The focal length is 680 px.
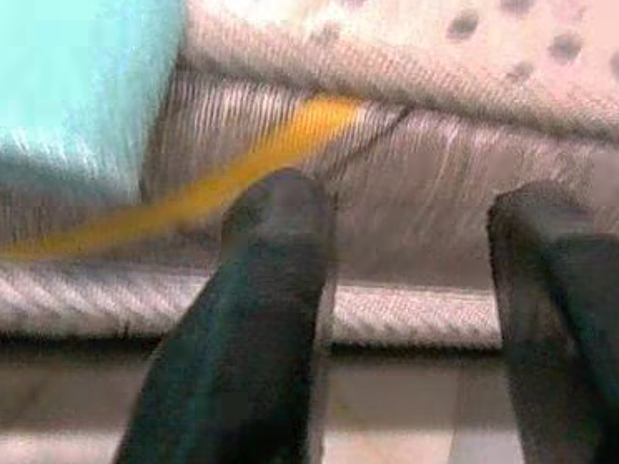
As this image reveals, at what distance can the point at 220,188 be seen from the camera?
0.438ft

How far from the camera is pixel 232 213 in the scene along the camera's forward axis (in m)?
0.107

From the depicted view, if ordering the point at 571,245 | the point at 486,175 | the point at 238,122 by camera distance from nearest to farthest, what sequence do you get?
the point at 571,245
the point at 238,122
the point at 486,175

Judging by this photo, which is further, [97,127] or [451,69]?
[451,69]

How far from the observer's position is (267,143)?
0.129 metres

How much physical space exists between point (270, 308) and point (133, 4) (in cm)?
6.3

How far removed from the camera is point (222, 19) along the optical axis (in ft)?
0.403

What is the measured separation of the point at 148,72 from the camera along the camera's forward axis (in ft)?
0.352

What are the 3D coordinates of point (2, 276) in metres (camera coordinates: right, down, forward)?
(-0.066, 0.009, 0.153)

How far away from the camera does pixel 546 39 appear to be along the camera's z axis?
0.148 m

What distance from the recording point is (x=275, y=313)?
0.067 meters

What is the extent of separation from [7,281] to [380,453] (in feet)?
1.594

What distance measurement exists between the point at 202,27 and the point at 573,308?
0.084m

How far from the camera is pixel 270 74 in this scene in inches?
4.92

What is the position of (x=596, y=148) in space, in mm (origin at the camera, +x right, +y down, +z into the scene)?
(65, -19, 149)

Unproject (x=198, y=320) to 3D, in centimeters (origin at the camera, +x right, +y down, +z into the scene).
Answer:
(-1.1, 0.9, 6.9)

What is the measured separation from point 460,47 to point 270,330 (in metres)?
0.095

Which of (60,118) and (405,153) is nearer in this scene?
(60,118)

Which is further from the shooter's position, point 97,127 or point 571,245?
point 97,127

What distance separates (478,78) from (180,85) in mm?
62

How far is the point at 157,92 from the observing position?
0.368 feet

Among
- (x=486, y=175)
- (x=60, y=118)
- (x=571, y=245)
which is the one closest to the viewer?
(x=571, y=245)

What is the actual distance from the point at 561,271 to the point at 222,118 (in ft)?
0.240
